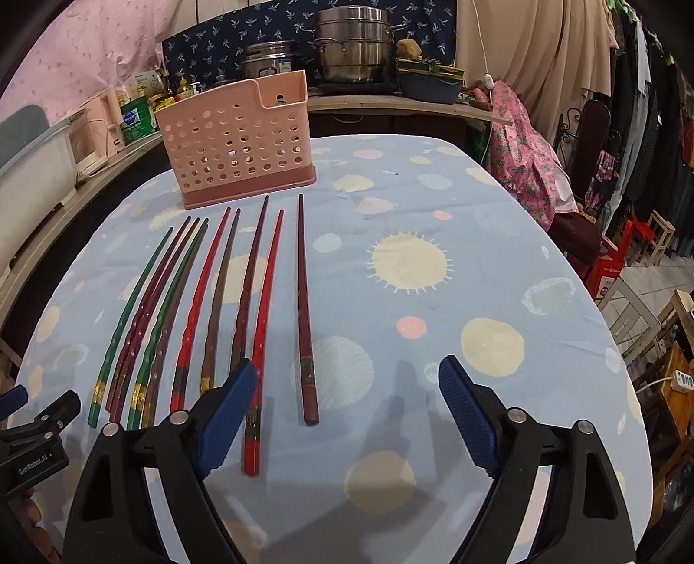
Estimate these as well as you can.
Input: What distance separates the spot at column 533, row 320 from the camera?
Output: 165 mm
Input: Which of the spot at column 273, row 511 and the spot at column 449, row 202 is at the front, depth-wise?
Output: The spot at column 273, row 511
Input: Depth check: which is nearer the camera, the spot at column 224, row 357 or the spot at column 203, row 162?
Output: The spot at column 224, row 357
Input: What's the distance from my viewpoint to the spot at column 501, row 254?
Output: 213 mm
Input: Roughly how far is the spot at column 449, row 202 from the spot at column 501, row 254 in the actual scene?
Output: 90 mm
